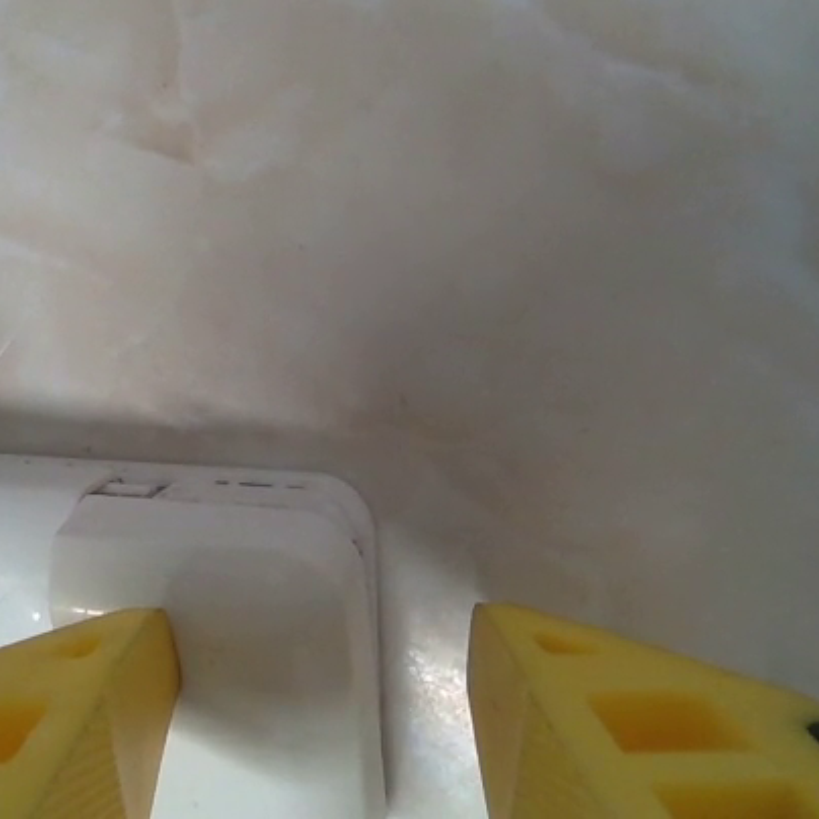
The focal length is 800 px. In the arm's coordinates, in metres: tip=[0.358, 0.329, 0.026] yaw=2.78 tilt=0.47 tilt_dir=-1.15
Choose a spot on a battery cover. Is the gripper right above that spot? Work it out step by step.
Battery cover: pixel (219, 576)
Where the gripper would land: (322, 635)
Offset right in the image ~ -0.013 m
Offset up in the image ~ 0.006 m
Image right, in the arm's axes = (cos(yaw), sin(yaw)) = (cos(2.78), sin(2.78)) = (-0.935, 0.354)
Image up, in the arm's axes = (-sin(yaw), cos(yaw)) = (-0.354, -0.935)
Move = offset right * image right + offset up * image up = -0.013 * (-0.935, 0.354) + 0.006 * (-0.354, -0.935) = (0.010, -0.010) m
Goal = tip + move = (0.358, 0.329) + (0.010, -0.010) = (0.368, 0.319) m
Distance to move = sqrt(0.010**2 + (-0.010)**2) = 0.014 m
Lined up (within 0.02 m)? 0.014 < 0.02, so yes
